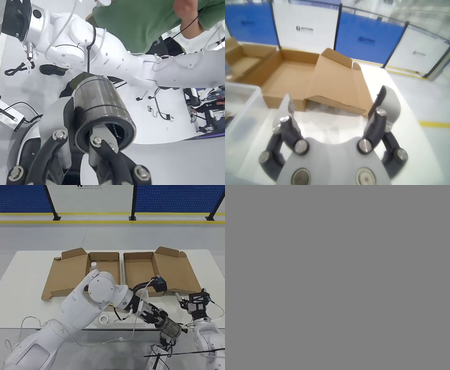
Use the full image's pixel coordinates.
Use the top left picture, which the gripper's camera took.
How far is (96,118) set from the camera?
0.100 meters

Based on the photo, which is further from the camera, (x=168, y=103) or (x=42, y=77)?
(x=168, y=103)

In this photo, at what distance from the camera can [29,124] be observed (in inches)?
35.59

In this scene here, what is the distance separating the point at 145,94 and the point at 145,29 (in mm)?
2187

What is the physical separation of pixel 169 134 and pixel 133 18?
311.3 centimetres

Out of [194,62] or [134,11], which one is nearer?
[194,62]

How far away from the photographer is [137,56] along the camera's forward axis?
45.1cm

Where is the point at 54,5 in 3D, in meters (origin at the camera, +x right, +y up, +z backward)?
(-0.765, 1.180, -1.641)

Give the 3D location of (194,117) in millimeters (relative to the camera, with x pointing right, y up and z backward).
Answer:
(2933, -914, -5034)

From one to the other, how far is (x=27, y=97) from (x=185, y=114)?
16.651 feet

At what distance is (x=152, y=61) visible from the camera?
17.86 inches

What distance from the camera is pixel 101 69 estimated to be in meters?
0.329

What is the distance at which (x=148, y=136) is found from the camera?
2.351 meters

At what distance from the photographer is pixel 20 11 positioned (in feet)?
0.591

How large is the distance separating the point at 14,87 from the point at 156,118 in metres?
2.696

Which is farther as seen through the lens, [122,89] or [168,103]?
[168,103]

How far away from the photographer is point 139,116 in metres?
2.304
